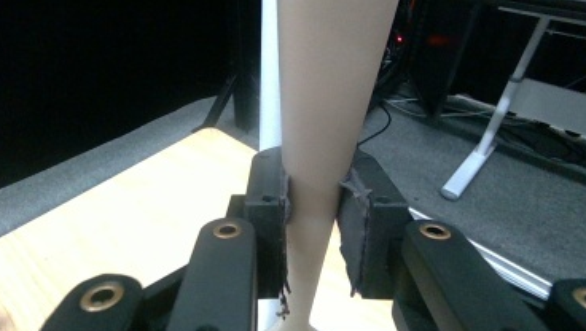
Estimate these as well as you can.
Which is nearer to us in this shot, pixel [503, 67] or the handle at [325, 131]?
the handle at [325, 131]
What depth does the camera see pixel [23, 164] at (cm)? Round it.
123 centimetres
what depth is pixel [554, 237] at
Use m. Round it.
1.22 metres
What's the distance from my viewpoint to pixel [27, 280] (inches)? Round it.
15 inches
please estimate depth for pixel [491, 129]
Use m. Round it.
1.48 metres
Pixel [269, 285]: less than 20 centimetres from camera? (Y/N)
Y
